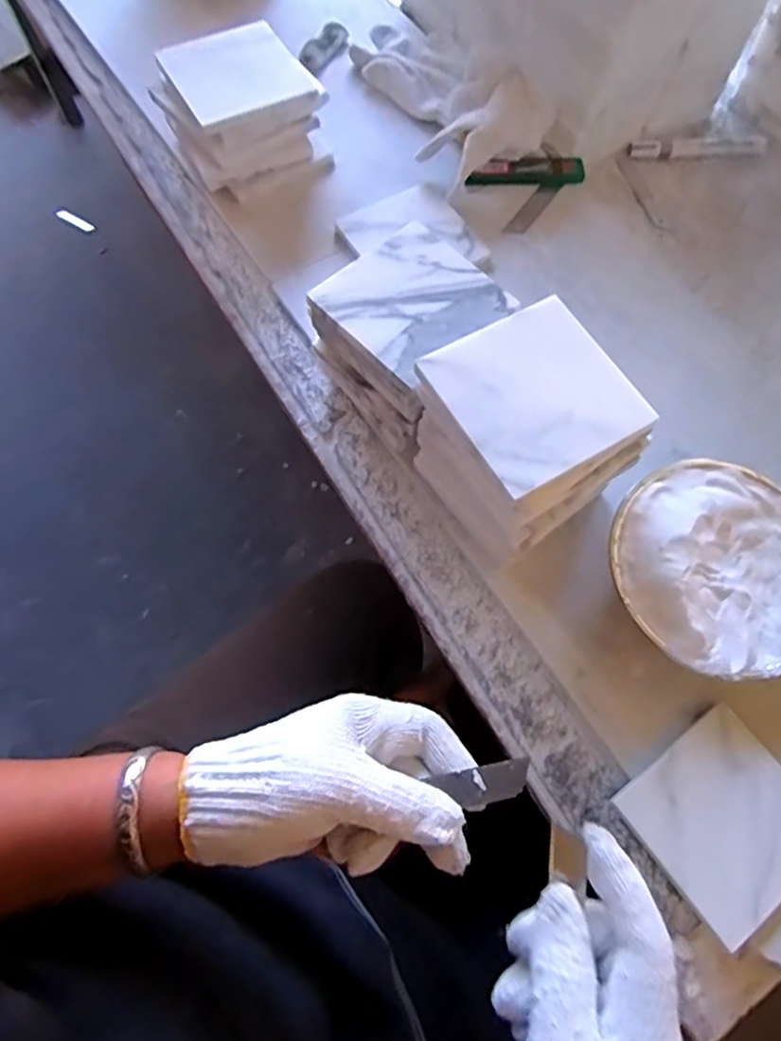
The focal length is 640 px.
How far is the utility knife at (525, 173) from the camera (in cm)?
60.6
